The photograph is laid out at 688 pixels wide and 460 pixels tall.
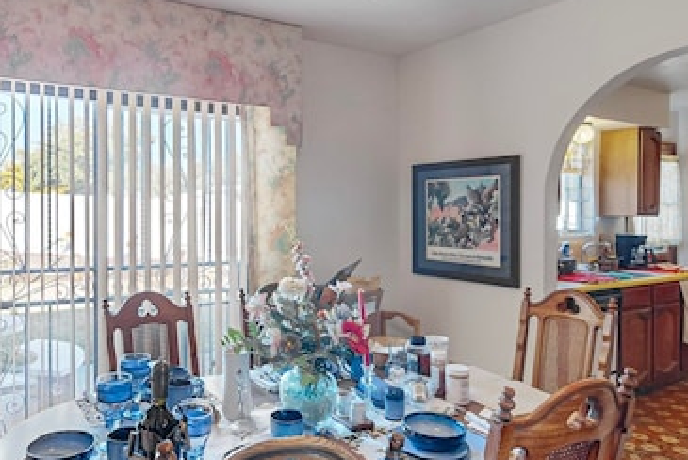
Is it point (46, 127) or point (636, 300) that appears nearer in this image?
point (46, 127)

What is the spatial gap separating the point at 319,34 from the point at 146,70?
1.23 metres

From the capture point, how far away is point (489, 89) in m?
3.45

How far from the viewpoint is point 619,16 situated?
9.23 ft

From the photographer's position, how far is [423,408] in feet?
6.26

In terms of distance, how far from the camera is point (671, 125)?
5983 mm

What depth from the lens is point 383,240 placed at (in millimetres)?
4064

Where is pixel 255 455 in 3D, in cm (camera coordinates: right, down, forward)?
(-14, 35, 85)

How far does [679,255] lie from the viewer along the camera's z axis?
6164mm

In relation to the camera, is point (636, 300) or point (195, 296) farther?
point (636, 300)

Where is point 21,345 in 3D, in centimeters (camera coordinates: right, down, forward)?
(-165, 59, 260)

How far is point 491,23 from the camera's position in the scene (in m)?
3.39

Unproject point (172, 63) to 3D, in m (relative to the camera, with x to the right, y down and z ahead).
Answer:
(-0.96, -0.93, 2.88)

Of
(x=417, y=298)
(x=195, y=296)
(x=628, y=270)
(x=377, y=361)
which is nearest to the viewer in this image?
(x=377, y=361)

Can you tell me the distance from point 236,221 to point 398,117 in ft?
5.11

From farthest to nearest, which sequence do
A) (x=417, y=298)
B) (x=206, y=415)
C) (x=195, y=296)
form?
(x=417, y=298) → (x=195, y=296) → (x=206, y=415)

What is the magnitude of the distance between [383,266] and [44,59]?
2.61 meters

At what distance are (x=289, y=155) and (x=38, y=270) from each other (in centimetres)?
161

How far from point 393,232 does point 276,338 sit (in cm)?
260

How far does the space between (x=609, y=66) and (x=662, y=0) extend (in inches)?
13.7

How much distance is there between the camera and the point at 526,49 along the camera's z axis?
10.6 feet

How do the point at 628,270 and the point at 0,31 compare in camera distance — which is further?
the point at 628,270

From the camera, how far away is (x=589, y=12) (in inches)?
115
